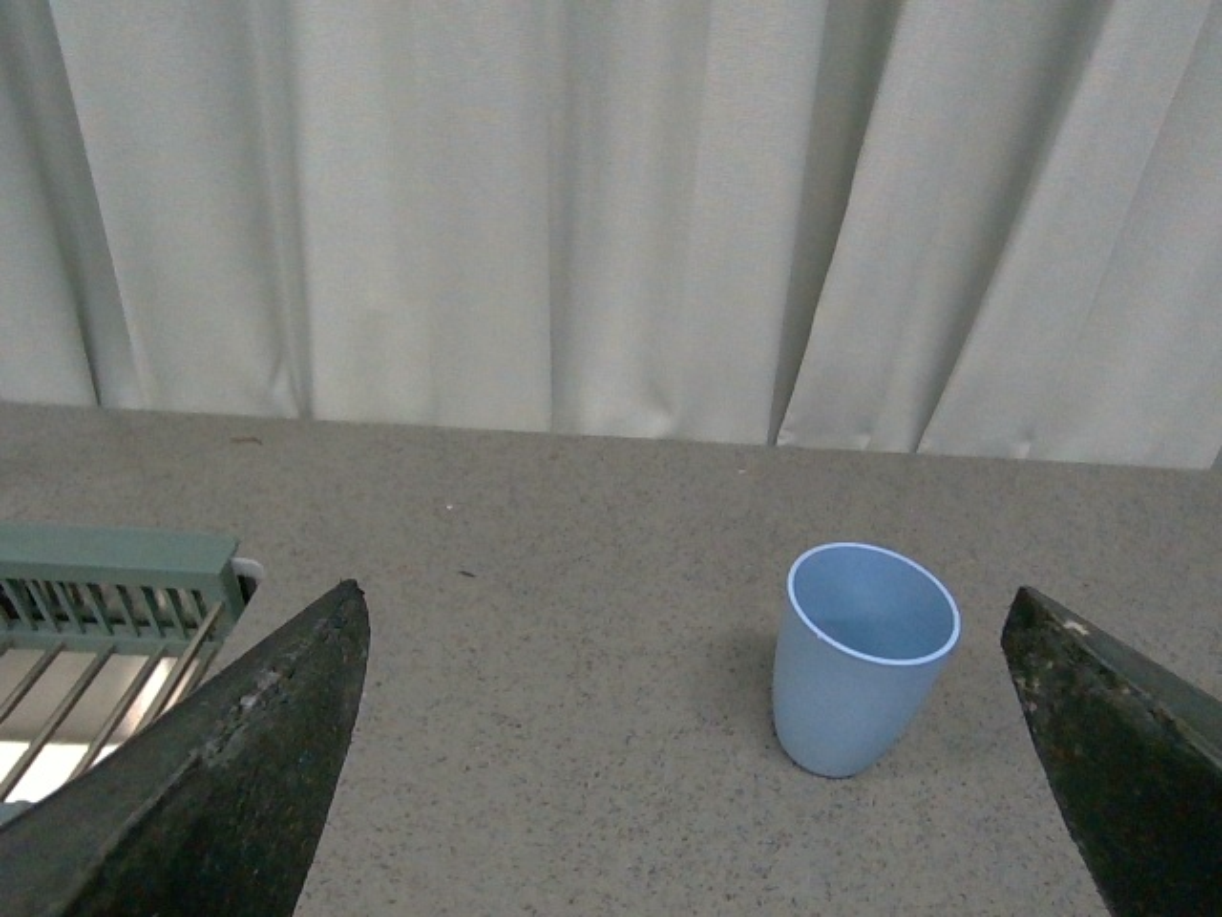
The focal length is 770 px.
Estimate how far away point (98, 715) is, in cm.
45.0
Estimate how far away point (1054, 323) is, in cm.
59.4
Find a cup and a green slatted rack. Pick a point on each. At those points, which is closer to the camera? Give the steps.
Cup: at (863, 661), depth: about 32.5 cm
Green slatted rack: at (115, 583), depth: about 49.0 cm
Compare the depths: 32.5 < 49.0
Answer: cup
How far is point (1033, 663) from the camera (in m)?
0.09
